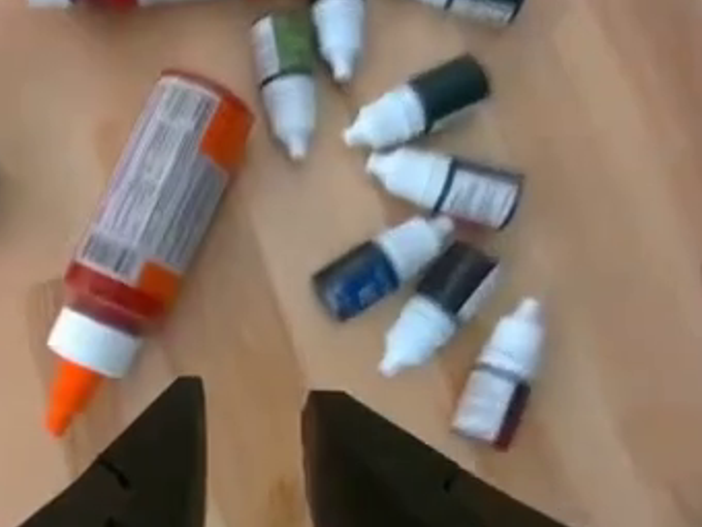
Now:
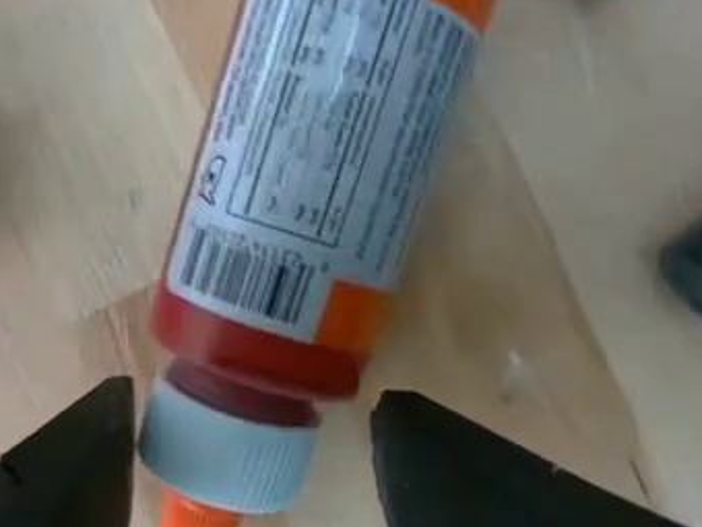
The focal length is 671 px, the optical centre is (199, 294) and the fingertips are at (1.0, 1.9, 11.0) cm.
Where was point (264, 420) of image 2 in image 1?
[111, 325]
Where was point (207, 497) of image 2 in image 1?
[80, 361]
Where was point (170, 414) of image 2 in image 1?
[68, 319]
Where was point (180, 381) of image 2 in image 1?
[75, 303]
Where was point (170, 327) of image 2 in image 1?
[73, 276]
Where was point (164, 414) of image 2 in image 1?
[65, 320]
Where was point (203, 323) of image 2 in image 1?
[88, 274]
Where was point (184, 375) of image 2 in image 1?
[77, 301]
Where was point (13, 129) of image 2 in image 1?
[11, 185]
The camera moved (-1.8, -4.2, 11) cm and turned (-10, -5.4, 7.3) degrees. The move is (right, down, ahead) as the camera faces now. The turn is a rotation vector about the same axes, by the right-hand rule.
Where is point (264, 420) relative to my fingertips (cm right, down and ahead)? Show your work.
Same point in image 1: (111, 325)
Lens distortion: small
Without the rotation = (111, 325) rotated by (10, 5.4, -7.3) degrees = (172, 215)
Disparity in y = 215 - 420 = -205 px
Pixels from centre = 215 - 294 = -79 px
Depth = (focal length × move down - pixels from centre × move ahead) / disparity = (671 × (-4.2) - (-79) × 11) / (-205) = (-2818.2 - (-869)) / (-205) = -1949.2 / (-205) = 9.5 cm
Right of the camera = (x - centre x) × depth / focal length = (264 - 199) × 9.5 / 671 = 0.9 cm
Down from the camera = (y - centre y) × depth / focal length = (420 - 294) × 9.5 / 671 = 1.8 cm
Offset = (right, down, depth) - fingertips = (0.9, 1.8, 9.5) - (1.0, 1.9, 11.0) = (-0.1, -0.1, -1.5) cm
Between the fingers? yes
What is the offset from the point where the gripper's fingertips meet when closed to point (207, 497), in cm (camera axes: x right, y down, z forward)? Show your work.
Same point in image 1: (80, 361)
Lens distortion: small
Without the rotation = (80, 361) rotated by (10, 5.4, -7.3) degrees = (147, 254)
Disparity in y = 254 - 497 = -243 px
Pixels from centre = 254 - 294 = -40 px
Depth = (focal length × move down - pixels from centre × move ahead) / disparity = (671 × (-4.2) - (-40) × 11) / (-243) = (-2818.2 - (-440)) / (-243) = -2378.2 / (-243) = 9.8 cm
Right of the camera = (x - centre x) × depth / focal length = (207 - 199) × 9.8 / 671 = 0.1 cm
Down from the camera = (y - centre y) × depth / focal length = (497 - 294) × 9.8 / 671 = 3.0 cm
Offset = (right, down, depth) - fingertips = (0.1, 3.0, 9.8) - (1.0, 1.9, 11.0) = (-0.9, 1.1, -1.2) cm
Between the fingers? yes
